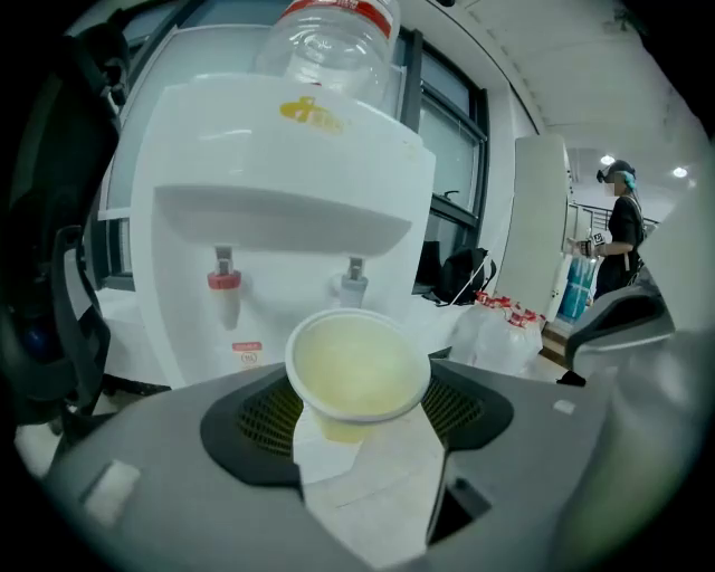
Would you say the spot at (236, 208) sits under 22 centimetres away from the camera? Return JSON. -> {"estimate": true}
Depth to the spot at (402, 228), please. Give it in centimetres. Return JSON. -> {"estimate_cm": 19.0}
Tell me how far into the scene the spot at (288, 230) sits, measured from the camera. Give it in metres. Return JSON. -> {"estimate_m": 0.148}
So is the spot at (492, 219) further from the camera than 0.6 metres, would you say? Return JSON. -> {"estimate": true}
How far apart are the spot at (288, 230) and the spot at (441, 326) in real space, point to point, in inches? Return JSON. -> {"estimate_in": 41.6}
